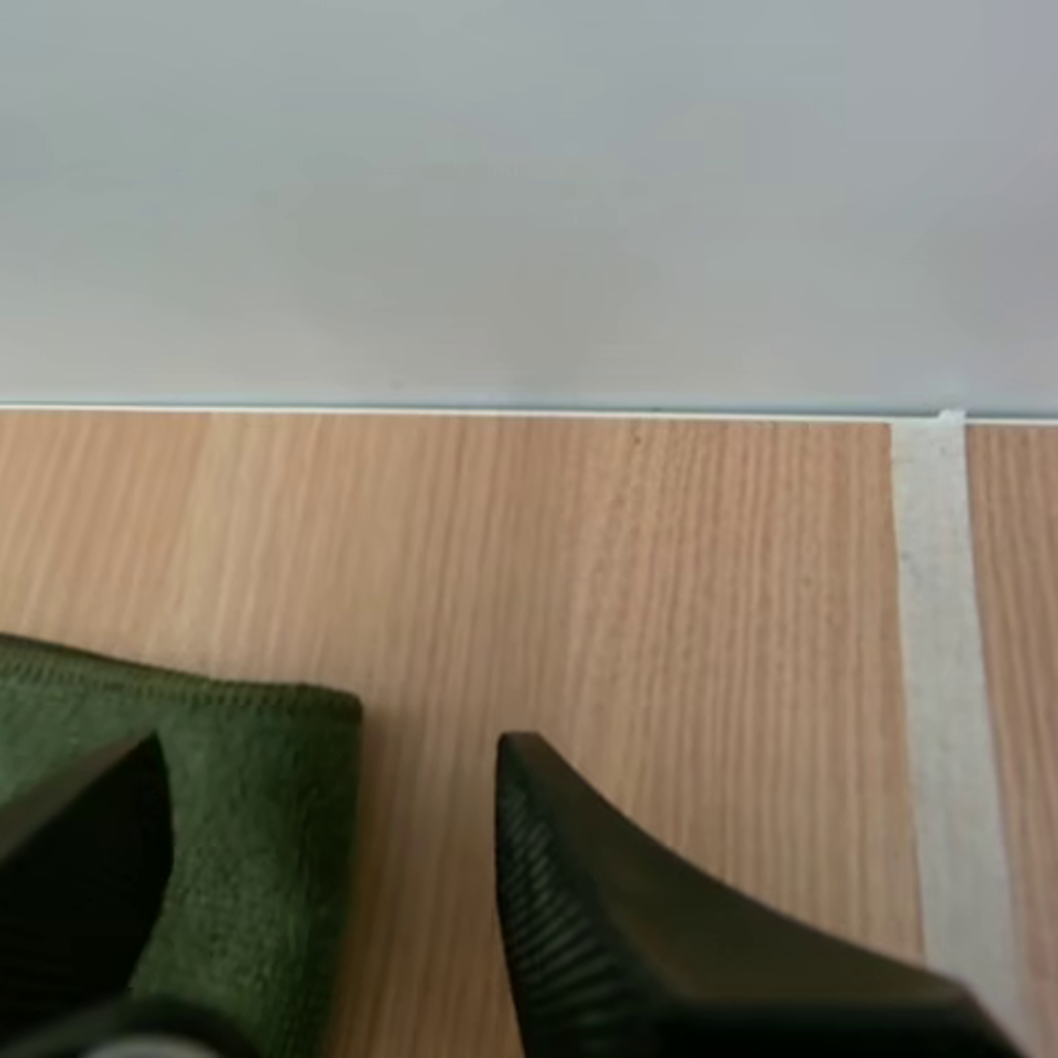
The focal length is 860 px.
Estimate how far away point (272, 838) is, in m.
0.14
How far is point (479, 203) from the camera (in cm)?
12.1
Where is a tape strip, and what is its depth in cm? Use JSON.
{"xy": [962, 854], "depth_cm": 12.4}
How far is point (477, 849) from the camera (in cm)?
13.9
